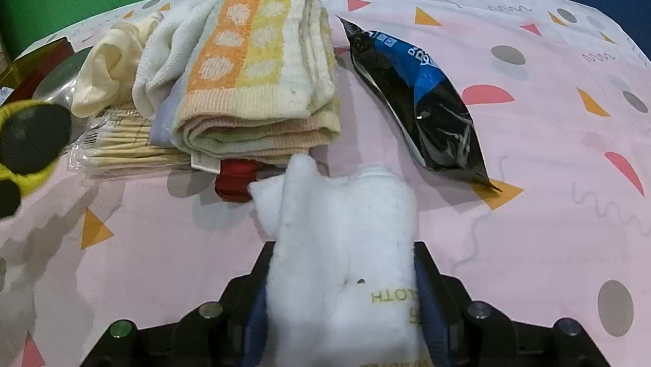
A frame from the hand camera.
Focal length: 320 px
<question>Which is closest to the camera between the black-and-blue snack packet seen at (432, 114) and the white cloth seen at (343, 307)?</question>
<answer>The white cloth is closest.</answer>
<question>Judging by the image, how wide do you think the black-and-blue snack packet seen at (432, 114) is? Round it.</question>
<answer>About 0.04 meters.</answer>
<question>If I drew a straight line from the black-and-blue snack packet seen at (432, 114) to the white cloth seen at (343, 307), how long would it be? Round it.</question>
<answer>About 0.09 meters, straight-line.</answer>
